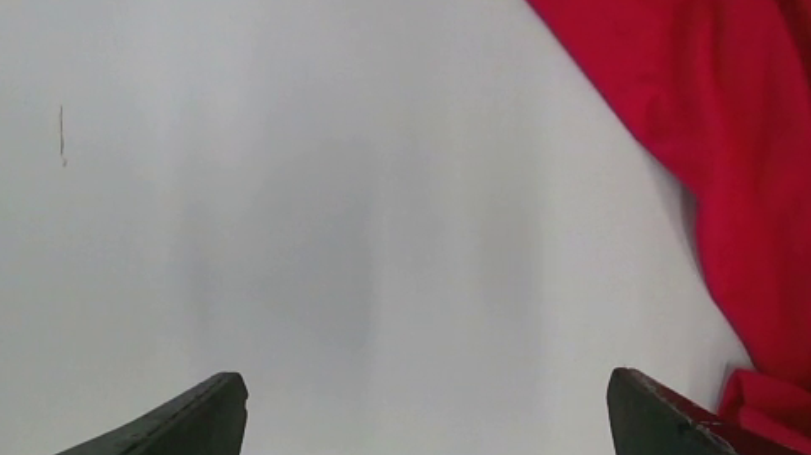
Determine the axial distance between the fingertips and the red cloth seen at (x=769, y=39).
7.5 in
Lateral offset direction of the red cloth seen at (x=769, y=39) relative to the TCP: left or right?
Right
